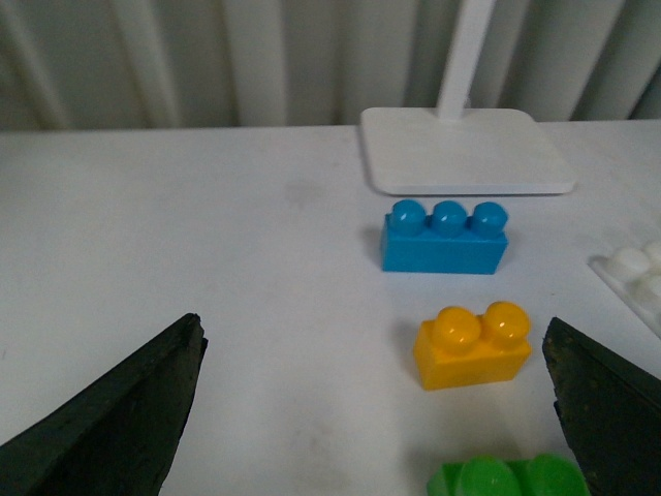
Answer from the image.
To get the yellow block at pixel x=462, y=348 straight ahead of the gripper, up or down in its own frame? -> Down
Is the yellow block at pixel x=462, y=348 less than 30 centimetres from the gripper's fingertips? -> Yep
